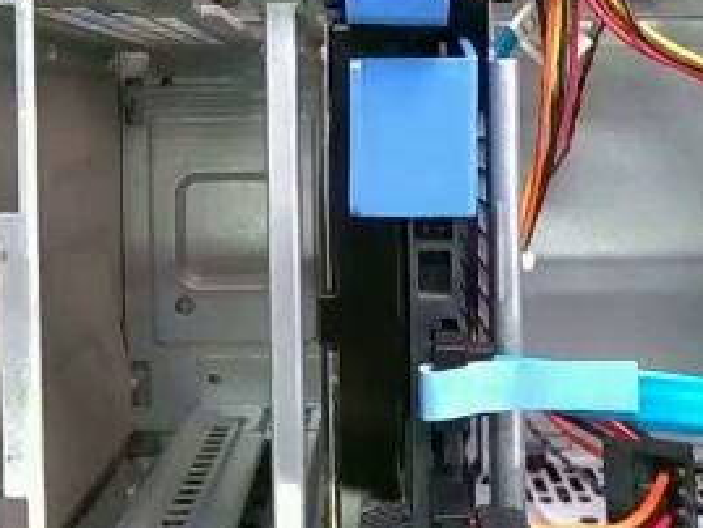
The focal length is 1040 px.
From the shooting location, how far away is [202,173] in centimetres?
32.2

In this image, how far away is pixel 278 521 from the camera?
0.180 m

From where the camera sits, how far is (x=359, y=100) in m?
0.164

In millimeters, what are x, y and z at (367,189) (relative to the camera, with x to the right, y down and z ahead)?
(3, -12, 167)

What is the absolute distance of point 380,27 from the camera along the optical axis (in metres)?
0.168

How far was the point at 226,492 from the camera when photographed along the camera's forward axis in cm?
25.8

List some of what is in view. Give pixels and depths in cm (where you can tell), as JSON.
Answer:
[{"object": "light-blue flat data cable", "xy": [607, 398]}, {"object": "disk", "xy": [408, 288], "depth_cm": 17.5}]

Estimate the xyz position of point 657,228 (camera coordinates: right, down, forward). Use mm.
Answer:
(96, -11, 323)

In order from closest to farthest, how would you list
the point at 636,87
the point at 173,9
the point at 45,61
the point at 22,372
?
the point at 22,372
the point at 173,9
the point at 45,61
the point at 636,87

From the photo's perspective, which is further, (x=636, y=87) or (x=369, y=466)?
(x=636, y=87)

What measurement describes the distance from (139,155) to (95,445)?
0.093 m

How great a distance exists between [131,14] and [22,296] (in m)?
0.071

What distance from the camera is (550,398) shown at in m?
0.163

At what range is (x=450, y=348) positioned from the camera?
0.170 m

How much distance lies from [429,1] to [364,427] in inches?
2.82

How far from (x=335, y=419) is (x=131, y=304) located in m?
0.162

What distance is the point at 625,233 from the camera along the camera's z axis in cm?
32.3

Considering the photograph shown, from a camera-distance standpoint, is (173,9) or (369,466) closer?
(369,466)
